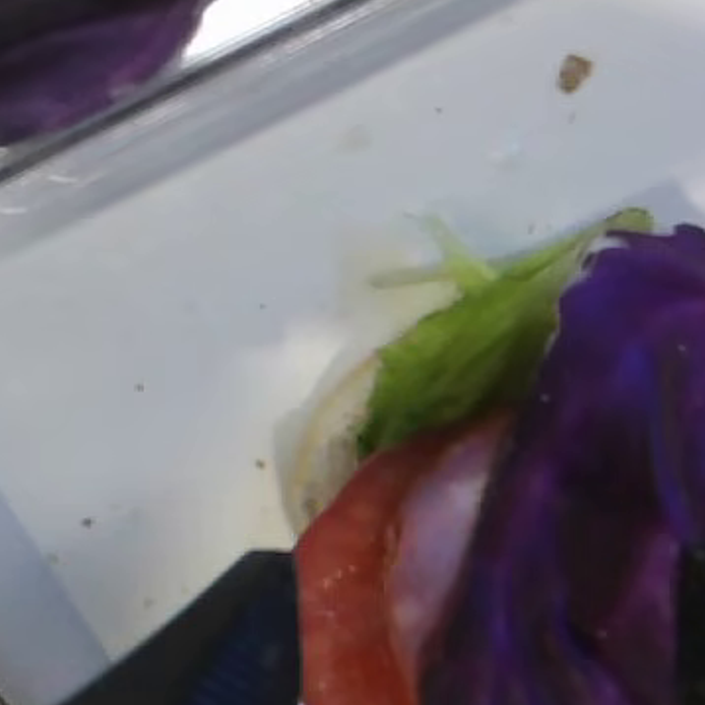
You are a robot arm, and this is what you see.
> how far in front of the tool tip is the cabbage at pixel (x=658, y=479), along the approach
1 inch
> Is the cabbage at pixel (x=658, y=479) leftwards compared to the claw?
no
